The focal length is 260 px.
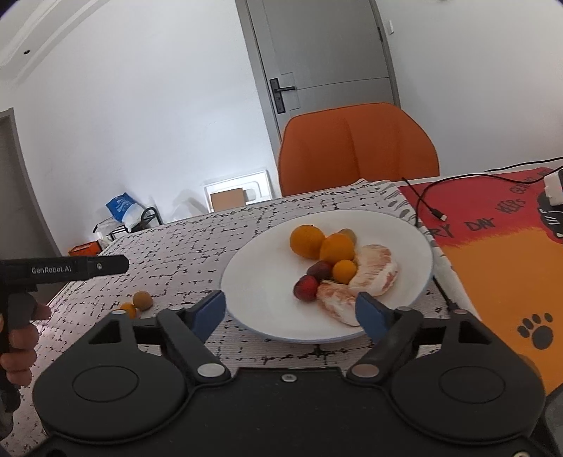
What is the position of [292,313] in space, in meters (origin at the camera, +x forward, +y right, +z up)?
(0.234, 0.003, -0.075)

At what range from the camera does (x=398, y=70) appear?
130.0 centimetres

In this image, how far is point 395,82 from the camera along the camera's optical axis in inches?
54.77

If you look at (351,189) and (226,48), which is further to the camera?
(226,48)

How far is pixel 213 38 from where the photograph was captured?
4.323 feet

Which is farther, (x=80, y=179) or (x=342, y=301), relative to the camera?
(x=80, y=179)

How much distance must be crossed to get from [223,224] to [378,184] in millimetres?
308

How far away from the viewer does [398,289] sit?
0.694 feet

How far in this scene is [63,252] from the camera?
211.9 cm

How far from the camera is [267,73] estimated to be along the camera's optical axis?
1431 mm

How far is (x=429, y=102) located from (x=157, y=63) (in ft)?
5.705

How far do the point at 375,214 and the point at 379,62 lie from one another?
156.9 centimetres

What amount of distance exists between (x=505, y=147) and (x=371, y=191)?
620 mm

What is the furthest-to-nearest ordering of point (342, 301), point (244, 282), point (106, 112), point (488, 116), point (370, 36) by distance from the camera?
point (106, 112) > point (370, 36) > point (488, 116) > point (244, 282) > point (342, 301)

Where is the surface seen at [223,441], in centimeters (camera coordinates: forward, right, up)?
(3.5, -1.2, -3.8)

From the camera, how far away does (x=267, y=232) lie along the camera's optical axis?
1.065 feet

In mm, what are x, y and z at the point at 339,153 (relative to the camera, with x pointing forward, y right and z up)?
(739, 145, 232)

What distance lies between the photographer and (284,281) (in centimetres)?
28.0

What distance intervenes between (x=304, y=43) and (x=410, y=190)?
143.5 centimetres

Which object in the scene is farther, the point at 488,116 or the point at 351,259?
the point at 488,116

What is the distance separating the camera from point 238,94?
1.500 metres

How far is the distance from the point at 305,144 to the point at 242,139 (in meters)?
1.059

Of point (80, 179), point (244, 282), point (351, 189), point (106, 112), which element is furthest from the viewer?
point (80, 179)
